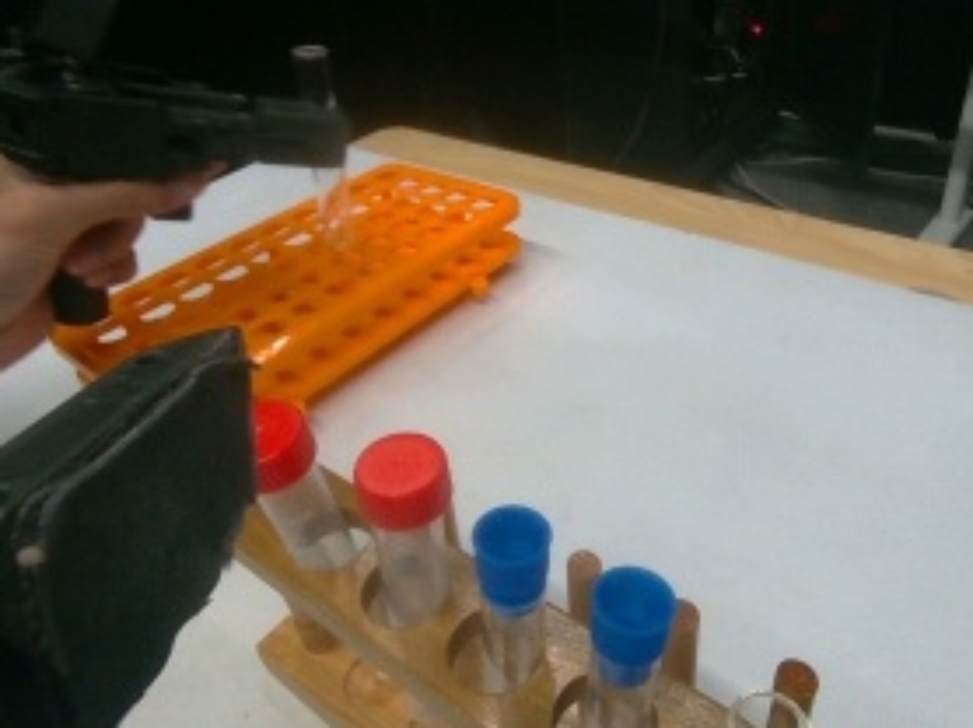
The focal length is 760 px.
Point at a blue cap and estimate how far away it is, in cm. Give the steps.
Location: (512, 530)
Edges: (512, 505), (512, 610)
Apparent size = 610 − 505 = 105 px
Physical size ≈ 2.1 cm
Distance = focal length × physical size / apparent size = 760 × 2.1 / 105 = 15.2 cm
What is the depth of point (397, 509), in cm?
16.2
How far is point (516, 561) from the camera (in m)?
0.15
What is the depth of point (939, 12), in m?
1.76
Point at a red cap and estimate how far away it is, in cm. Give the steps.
Location: (404, 484)
Edges: (402, 435), (402, 530)
Apparent size = 530 − 435 = 95 px
Physical size ≈ 2.1 cm
Distance = focal length × physical size / apparent size = 760 × 2.1 / 95 = 16.8 cm
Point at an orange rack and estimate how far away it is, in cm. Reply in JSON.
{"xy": [320, 302], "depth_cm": 38.8}
